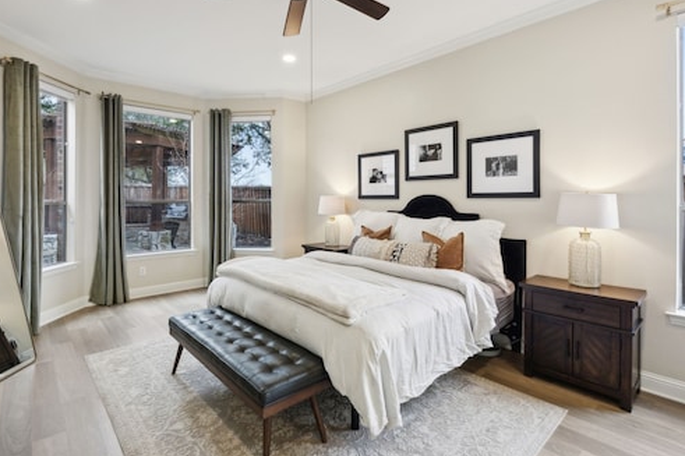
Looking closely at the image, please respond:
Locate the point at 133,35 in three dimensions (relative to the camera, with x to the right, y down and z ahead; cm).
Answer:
(-196, -180, 314)

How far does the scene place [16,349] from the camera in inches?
110

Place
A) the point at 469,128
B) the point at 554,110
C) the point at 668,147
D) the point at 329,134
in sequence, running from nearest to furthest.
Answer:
the point at 668,147, the point at 554,110, the point at 469,128, the point at 329,134

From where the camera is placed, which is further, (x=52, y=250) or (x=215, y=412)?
(x=52, y=250)

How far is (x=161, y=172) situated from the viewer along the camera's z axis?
4.78 meters

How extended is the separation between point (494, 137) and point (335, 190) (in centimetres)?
227

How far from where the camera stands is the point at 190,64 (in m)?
3.90

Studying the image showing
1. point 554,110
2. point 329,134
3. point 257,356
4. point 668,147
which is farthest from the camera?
point 329,134

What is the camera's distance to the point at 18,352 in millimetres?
2803

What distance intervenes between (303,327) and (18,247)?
9.55 feet

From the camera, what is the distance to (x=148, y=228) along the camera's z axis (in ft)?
15.6

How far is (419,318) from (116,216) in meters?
3.85

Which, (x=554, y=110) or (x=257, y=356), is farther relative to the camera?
(x=554, y=110)

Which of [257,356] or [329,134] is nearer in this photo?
[257,356]

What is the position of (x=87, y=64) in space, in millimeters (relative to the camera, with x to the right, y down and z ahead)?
(-2930, -1873, 3845)

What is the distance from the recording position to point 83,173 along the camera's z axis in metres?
4.05

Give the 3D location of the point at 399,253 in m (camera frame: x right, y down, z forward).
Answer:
(0.49, 0.21, 3.24)

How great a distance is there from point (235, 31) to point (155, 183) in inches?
100

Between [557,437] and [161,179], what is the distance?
16.0 ft

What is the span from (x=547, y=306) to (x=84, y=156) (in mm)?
4902

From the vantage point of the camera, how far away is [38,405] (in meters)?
2.32

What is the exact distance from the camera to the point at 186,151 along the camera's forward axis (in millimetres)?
4958

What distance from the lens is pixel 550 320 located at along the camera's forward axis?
8.90 ft
